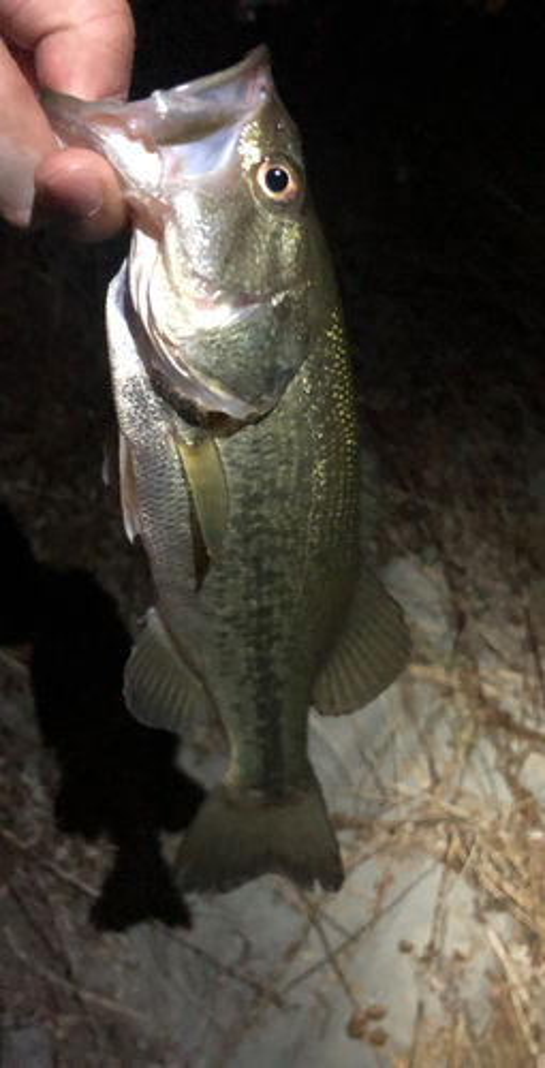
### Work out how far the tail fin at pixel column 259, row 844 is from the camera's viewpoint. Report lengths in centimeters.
Somewhere near 21.3 cm.

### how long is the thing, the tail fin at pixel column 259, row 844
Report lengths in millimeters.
Best guess, 45 mm.

